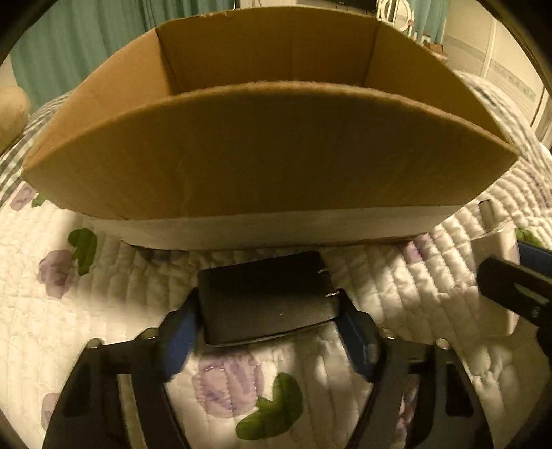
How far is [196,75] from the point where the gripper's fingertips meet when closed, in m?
0.223

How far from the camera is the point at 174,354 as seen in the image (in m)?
0.069

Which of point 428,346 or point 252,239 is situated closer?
point 428,346

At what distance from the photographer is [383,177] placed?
0.060 m

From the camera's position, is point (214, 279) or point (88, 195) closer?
point (88, 195)

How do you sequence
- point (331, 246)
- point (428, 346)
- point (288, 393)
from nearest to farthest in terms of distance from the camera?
point (428, 346) → point (288, 393) → point (331, 246)

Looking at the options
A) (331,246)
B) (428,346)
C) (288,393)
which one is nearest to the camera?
(428,346)

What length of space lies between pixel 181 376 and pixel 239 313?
0.193 feet

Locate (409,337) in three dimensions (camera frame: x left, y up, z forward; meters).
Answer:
(-0.090, -0.064, 0.102)

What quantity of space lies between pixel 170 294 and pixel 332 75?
10.05 inches

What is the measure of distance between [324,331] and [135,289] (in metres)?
0.124

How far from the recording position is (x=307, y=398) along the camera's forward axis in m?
0.096

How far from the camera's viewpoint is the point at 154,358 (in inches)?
2.40

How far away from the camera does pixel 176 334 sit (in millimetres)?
75

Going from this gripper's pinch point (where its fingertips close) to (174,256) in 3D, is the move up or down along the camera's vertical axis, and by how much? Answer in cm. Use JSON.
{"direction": "up", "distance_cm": 2.1}

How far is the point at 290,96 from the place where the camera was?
0.122 feet

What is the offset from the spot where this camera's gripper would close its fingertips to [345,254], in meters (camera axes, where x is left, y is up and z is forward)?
(-0.052, 0.023, 0.005)

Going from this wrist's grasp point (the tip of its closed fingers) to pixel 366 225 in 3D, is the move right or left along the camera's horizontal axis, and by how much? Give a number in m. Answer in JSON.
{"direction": "right", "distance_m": 0.049}

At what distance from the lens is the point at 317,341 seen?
0.114 metres

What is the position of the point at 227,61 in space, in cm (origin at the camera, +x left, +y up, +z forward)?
(4.1, 17.8, 15.9)

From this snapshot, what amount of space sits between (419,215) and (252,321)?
3.81 inches

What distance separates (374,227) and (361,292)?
0.158 feet

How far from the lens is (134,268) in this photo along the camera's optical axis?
0.418 ft

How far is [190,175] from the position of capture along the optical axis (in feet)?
0.191

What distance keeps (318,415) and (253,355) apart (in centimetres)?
5.6

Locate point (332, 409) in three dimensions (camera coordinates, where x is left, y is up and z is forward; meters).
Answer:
(-0.038, -0.101, 0.090)
